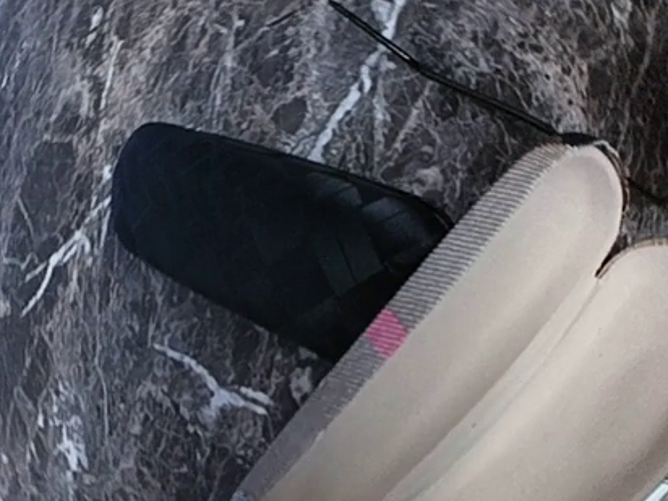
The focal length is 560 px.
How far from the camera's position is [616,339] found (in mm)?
157

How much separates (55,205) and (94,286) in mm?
65

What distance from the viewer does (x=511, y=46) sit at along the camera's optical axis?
19.0cm

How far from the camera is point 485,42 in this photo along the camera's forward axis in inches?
7.65

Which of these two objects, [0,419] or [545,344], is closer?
[545,344]

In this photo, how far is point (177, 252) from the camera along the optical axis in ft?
0.686

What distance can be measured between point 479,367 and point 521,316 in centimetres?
1.8

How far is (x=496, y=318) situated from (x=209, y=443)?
0.150 m

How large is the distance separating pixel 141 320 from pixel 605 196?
0.695 ft

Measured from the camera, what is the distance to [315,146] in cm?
22.4

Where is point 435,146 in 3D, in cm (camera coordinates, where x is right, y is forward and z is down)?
(3.8, 20.0, -3.8)

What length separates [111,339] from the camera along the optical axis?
26.9 centimetres

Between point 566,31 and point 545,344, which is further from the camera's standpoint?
point 566,31

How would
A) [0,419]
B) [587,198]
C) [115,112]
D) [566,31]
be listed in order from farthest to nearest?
1. [0,419]
2. [115,112]
3. [566,31]
4. [587,198]

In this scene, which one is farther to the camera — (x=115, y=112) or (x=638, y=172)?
(x=115, y=112)

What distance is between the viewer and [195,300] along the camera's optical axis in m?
0.245

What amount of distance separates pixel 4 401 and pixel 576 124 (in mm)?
361

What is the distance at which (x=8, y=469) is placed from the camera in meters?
0.308

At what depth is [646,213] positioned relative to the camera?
16.4 cm

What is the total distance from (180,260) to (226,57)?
105mm

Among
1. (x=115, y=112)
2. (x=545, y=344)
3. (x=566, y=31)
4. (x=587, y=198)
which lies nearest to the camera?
(x=587, y=198)

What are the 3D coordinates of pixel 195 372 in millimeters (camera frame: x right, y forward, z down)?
(-62, 241, 55)

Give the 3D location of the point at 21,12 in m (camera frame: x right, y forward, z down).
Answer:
(-0.235, 0.356, -0.190)
